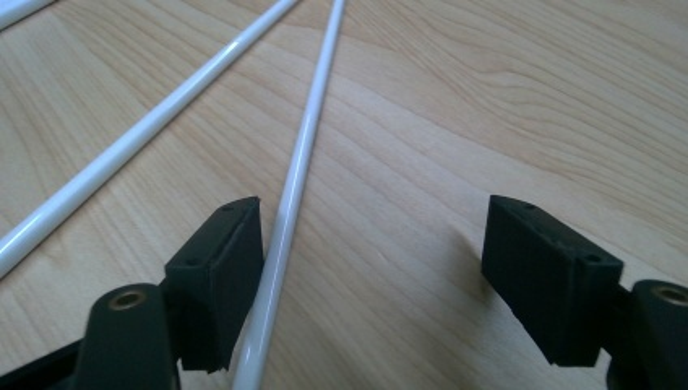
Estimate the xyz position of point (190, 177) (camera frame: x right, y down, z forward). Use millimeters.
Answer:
(-50, -6, 116)

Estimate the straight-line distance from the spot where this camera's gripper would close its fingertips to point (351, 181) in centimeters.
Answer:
1.3

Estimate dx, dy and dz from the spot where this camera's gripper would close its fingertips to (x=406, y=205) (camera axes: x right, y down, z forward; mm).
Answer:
(11, -3, 1)

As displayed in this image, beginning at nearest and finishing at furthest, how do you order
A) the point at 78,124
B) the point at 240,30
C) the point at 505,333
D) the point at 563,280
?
the point at 563,280, the point at 505,333, the point at 78,124, the point at 240,30

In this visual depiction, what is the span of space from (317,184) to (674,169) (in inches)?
4.83

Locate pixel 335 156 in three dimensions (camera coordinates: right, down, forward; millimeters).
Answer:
(-3, -13, 121)

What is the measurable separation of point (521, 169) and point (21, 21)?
8.02 inches

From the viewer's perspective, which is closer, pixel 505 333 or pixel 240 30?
pixel 505 333

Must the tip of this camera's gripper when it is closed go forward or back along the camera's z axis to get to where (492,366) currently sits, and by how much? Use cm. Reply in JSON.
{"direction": "back", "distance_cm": 1.8}

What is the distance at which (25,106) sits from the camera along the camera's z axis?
127 millimetres

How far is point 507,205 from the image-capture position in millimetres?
82

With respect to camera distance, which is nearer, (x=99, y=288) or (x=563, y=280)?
(x=563, y=280)

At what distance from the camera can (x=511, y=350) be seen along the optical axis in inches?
3.79

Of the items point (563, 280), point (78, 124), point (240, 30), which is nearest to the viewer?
point (563, 280)

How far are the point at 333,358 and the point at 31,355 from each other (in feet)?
0.26

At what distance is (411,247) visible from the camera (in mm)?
108

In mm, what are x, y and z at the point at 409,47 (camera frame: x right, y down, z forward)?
(27, -59, 142)

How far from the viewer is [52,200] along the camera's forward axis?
0.11 meters

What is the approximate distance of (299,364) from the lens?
0.09 meters

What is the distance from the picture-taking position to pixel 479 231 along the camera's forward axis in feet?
0.36

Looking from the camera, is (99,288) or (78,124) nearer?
(99,288)

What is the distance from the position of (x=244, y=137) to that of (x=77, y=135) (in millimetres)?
59

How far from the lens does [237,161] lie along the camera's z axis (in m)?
0.12

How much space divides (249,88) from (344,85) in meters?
0.04

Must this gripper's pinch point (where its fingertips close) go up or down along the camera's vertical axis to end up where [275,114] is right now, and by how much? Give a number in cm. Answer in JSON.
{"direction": "up", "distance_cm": 3.5}

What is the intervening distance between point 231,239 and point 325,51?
3.77 inches

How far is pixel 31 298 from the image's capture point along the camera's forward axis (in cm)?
10.0
